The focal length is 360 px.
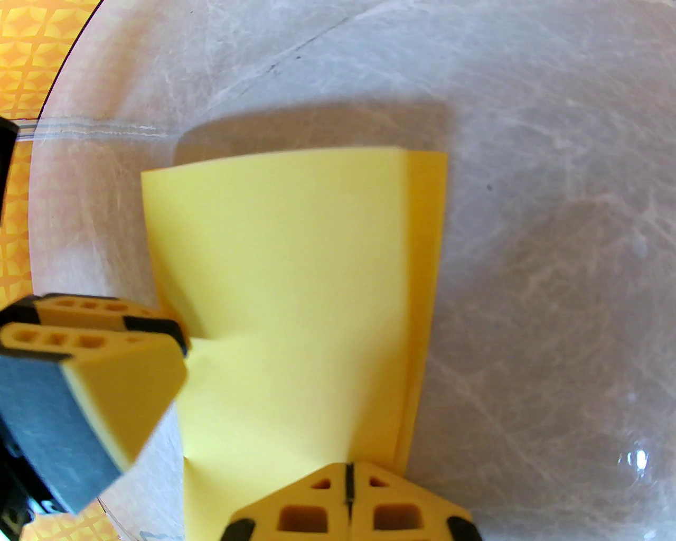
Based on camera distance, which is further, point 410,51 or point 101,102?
point 101,102

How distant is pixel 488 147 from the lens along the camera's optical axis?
0.061 meters

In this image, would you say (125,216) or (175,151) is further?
(125,216)

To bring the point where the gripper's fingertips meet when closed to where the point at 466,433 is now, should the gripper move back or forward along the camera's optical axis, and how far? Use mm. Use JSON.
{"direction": "back", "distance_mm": 17}

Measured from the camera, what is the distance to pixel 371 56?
0.069 m

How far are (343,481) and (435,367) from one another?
3.6 centimetres

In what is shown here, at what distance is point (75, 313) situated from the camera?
9.7 centimetres

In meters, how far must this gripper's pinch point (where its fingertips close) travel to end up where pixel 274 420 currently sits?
0.026

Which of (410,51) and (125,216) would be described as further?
(125,216)

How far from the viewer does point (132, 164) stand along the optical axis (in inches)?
5.24

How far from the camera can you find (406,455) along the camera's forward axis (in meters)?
0.082

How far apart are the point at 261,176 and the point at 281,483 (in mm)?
97

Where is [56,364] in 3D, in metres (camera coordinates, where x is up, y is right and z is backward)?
(-0.018, -0.068, -0.061)

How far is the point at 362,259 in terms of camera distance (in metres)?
0.075

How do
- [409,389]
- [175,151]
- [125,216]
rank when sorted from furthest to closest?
[125,216], [175,151], [409,389]

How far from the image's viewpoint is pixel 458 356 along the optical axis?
2.81 inches

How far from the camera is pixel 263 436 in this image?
104 mm

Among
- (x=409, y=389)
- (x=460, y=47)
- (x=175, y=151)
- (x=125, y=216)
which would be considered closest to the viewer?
(x=460, y=47)

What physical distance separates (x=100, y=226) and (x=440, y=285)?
18.9cm

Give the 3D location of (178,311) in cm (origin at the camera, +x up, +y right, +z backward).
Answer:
(-0.8, -5.8, -11.5)

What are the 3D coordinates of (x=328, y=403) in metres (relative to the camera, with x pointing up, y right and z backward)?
(-0.029, -0.004, -0.088)

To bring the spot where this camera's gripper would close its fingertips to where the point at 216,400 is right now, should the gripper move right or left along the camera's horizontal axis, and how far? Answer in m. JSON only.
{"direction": "left", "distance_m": 0.046}

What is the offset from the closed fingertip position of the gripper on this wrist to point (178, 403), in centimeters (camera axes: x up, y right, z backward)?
(0.2, -7.0, -4.0)

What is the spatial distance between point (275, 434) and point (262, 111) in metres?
0.095

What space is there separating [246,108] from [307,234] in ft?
0.154

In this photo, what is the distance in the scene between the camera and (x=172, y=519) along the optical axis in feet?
0.650

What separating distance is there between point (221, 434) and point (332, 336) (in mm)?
70
